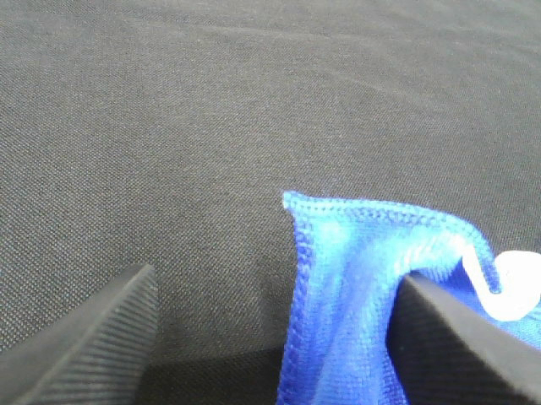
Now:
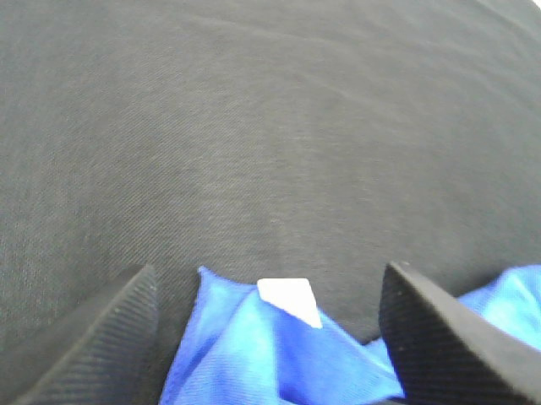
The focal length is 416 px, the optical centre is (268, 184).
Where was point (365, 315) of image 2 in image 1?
hidden
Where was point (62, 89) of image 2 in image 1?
[91, 109]
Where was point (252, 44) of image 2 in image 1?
[275, 48]
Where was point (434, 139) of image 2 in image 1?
[477, 126]
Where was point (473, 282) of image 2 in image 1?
hidden
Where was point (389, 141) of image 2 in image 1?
[429, 132]
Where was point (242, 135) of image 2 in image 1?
[273, 139]
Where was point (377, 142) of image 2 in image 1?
[416, 134]
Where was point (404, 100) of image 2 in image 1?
[440, 89]
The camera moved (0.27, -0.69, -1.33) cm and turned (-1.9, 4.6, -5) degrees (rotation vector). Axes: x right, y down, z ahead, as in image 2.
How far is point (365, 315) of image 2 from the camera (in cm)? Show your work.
Same point in image 1: hidden, so can't triangulate
Depth ≈ 27.1 cm
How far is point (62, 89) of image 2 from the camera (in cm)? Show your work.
Same point in image 1: (91, 109)
Lens distortion: small
With the camera's turn undone = (91, 109) rotated by (1.9, -4.6, 5) degrees = (57, 74)
Disparity in y = 74 − 89 = -15 px
Pixels from centre = 74 − 184 = -110 px
Depth = (focal length × move down − pixels from centre × move ahead) / disparity = (416 × (-0.69) − (-110) × (-1.33)) / (-15) = (-287.04 − 146.3) / (-15) = -433.34 / (-15) = 28.9 cm
